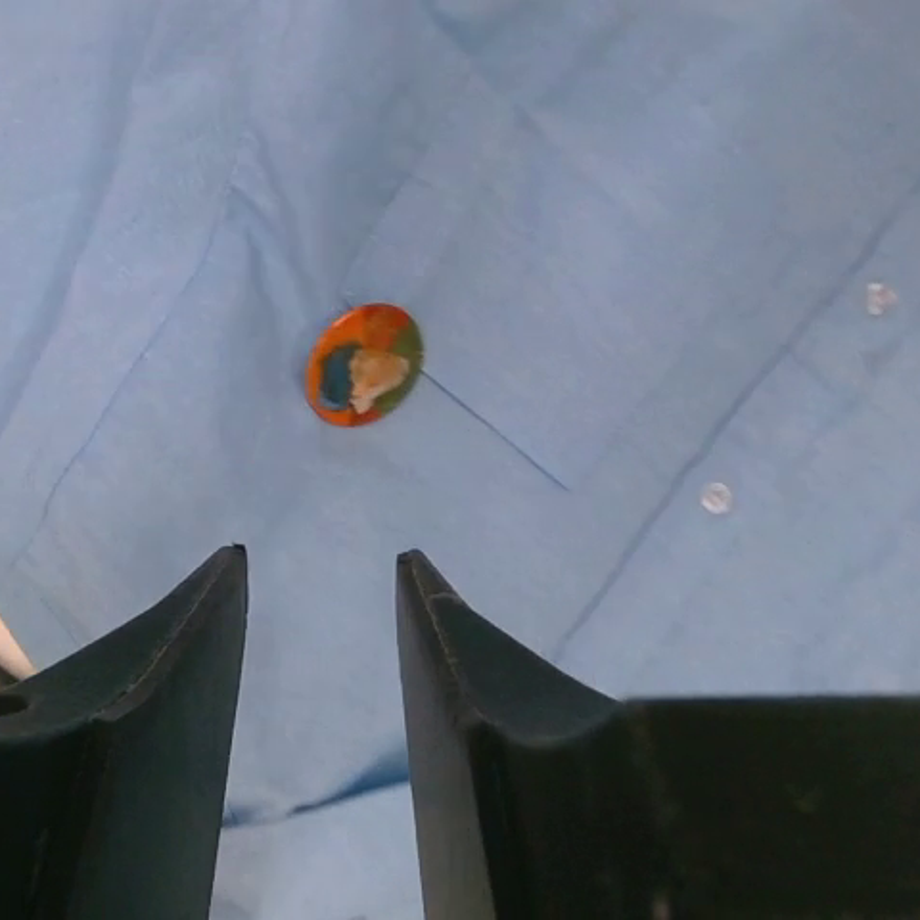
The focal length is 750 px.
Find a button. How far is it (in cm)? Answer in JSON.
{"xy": [367, 363], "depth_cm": 26.2}
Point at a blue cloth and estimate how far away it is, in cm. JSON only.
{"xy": [629, 209], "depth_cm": 25.9}
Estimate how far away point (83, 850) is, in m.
0.06
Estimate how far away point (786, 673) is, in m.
0.30
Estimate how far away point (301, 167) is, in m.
0.25
